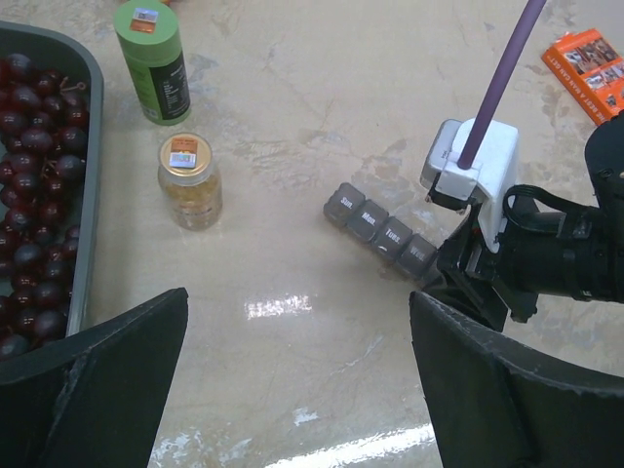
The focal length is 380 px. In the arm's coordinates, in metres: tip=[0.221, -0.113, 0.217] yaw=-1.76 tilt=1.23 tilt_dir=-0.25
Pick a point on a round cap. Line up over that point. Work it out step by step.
Round cap: pixel (146, 23)
Spot straight below the gripper: (265, 350)
Gap right in the picture: about -0.115 m
Gap up in the picture: about 0.240 m
Picture right, in the arm's axes = (cos(yaw), sin(yaw)) = (cos(-1.76), sin(-1.76)) = (-0.188, -0.982)
Picture up, in the arm's axes = (-sin(yaw), cos(yaw)) = (0.982, -0.188)
Move = gap right * picture right + gap up * picture up = -0.115 * (-0.188, -0.982) + 0.240 * (0.982, -0.188) = (0.257, 0.068) m
Target = tip + move = (0.221, -0.113) + (0.257, 0.068) = (0.478, -0.045) m
Length of the move = sqrt(0.257^2 + 0.068^2) = 0.266 m
Already lined up (within 0.02 m)? 0.266 >= 0.02, so no
